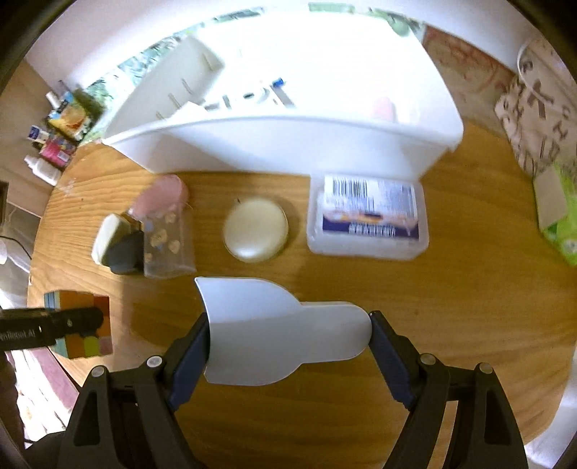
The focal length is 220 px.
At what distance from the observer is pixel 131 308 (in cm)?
18.7

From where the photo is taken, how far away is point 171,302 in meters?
0.184

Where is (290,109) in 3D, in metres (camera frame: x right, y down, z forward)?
(-0.001, -0.085, 0.111)

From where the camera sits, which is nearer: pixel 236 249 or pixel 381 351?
pixel 381 351

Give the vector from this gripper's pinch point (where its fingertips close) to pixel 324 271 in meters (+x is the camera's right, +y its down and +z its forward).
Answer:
(0.024, -0.024, 0.046)

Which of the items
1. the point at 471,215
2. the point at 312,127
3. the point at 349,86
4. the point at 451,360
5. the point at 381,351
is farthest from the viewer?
the point at 349,86

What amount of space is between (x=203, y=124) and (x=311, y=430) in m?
0.252

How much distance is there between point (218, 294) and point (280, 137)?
10.9 centimetres

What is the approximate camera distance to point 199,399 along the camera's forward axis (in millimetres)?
161

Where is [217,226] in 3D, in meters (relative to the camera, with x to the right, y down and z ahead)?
(-0.068, -0.026, 0.195)

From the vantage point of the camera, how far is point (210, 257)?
0.189m

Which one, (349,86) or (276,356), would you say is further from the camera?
(349,86)

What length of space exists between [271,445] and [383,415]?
10.2cm

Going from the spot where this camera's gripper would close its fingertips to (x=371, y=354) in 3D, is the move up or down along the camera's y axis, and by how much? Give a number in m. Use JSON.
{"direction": "down", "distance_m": 0.042}

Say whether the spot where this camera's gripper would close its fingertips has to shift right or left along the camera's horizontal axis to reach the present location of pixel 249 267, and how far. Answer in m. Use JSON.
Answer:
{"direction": "left", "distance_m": 0.036}

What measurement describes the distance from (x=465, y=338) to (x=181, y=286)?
267 mm

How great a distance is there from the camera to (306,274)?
176 millimetres

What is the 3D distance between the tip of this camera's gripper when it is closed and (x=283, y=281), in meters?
0.051

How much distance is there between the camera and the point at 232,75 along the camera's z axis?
24.9 centimetres

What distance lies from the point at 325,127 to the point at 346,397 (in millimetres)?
197

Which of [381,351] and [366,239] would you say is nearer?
[381,351]

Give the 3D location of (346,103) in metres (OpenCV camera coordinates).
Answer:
(0.064, -0.178, 0.212)

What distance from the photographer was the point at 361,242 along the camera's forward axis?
0.145 meters

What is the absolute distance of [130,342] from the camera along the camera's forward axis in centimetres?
17.9

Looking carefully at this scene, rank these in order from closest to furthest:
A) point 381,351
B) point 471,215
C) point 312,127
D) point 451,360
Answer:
point 381,351 → point 312,127 → point 451,360 → point 471,215

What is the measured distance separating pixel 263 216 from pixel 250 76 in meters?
0.241

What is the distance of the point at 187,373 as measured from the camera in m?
0.072
